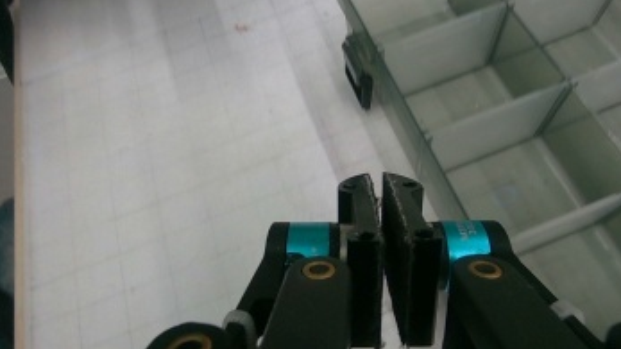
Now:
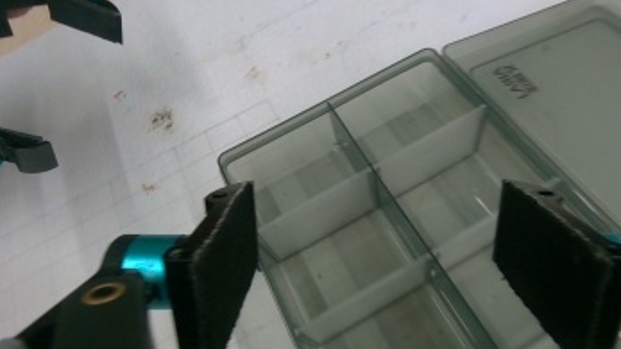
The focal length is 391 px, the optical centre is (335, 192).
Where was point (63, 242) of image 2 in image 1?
[153, 69]
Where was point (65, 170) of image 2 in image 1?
[153, 3]
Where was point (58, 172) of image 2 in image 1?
[146, 5]
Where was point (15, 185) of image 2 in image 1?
[101, 14]
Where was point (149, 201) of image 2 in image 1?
[243, 40]
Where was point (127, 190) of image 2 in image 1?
[220, 28]
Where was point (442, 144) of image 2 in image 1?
out of view
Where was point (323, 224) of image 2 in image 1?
[435, 66]
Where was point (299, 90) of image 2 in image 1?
out of view
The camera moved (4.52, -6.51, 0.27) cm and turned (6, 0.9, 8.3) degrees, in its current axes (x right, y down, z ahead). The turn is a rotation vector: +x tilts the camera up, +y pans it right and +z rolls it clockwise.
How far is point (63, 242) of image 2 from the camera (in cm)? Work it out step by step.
Match in image 1: (153, 69)
Lens distortion: small
Without the rotation = (153, 69) rotated by (-6, -0.9, -8.3) degrees = (137, 139)
Parallax in y = 139 − 242 = -103 px
Pixels from centre = 139 − 192 = -53 px
Depth = (focal length × move down − pixels from centre × move ahead) / parallax = (391 × (-6.51) − (-53) × 0.27) / (-103) = (-2545.41 − (-14.31)) / (-103) = -2531.1 / (-103) = 24.6 cm
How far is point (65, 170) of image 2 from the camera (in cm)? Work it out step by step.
Match in image 1: (153, 3)
Lens distortion: small
Without the rotation = (153, 3) rotated by (-6, -0.9, -8.3) degrees = (131, 77)
Parallax in y = 77 − 170 = -93 px
Pixels from centre = 77 − 192 = -115 px
Depth = (focal length × move down − pixels from centre × move ahead) / parallax = (391 × (-6.51) − (-115) × 0.27) / (-93) = (-2545.41 − (-31.05)) / (-93) = -2514.36 / (-93) = 27.0 cm
